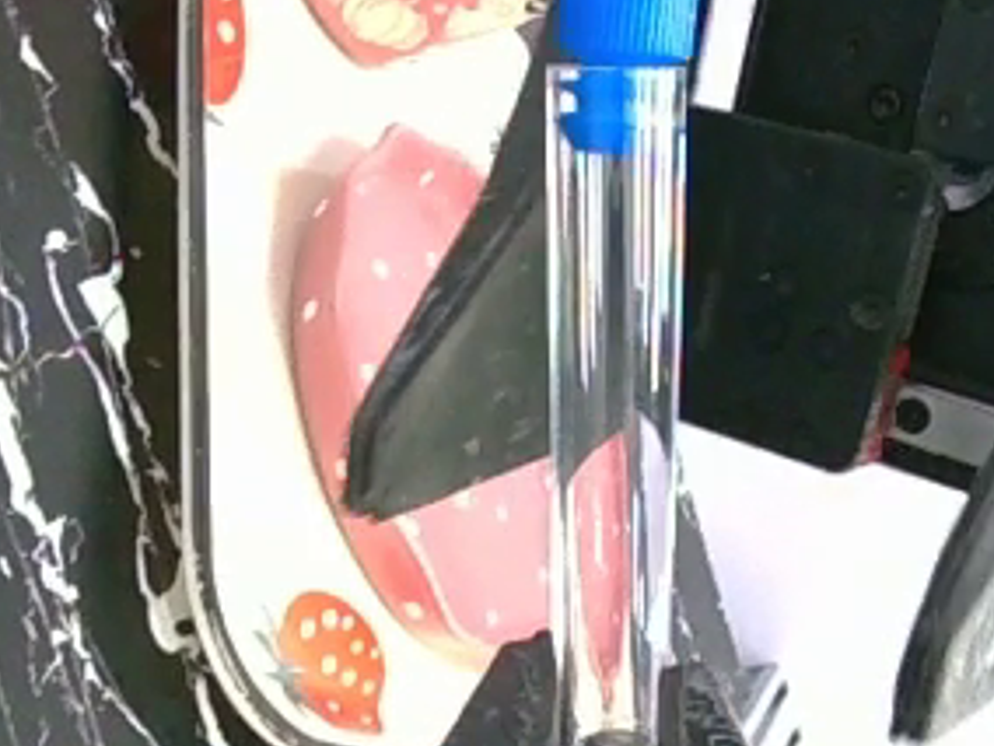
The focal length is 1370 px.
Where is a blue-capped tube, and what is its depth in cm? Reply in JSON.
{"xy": [624, 12], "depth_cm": 11.9}
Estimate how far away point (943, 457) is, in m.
0.219
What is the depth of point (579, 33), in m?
0.120
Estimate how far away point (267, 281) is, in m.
0.392
